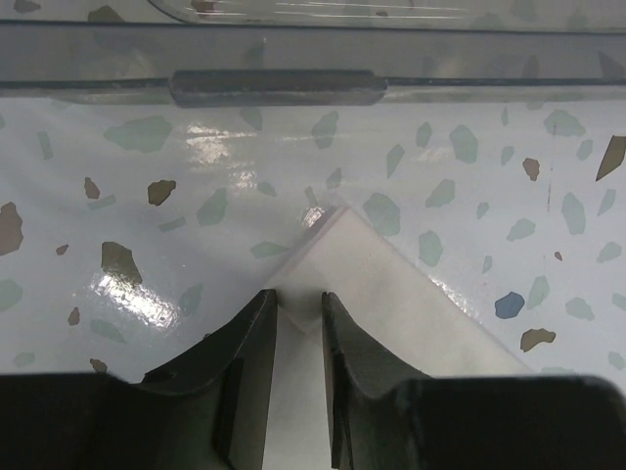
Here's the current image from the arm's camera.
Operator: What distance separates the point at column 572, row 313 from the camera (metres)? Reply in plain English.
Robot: The point at column 572, row 313 appears at a camera distance of 0.183 m.
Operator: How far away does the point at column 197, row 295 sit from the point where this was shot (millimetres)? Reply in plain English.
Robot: The z-distance from the camera to the point at column 197, row 295 is 153 mm.
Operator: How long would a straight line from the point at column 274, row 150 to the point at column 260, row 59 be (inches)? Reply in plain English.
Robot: The 3D distance between the point at column 274, row 150 and the point at column 260, row 59 comes to 1.5 in.
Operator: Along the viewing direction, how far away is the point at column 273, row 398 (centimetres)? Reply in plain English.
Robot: The depth of the point at column 273, row 398 is 15.9 cm.
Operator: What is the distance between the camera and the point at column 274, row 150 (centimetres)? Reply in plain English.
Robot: From the lens, the point at column 274, row 150 is about 15.8 cm away.
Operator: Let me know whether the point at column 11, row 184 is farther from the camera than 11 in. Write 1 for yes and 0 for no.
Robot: 0
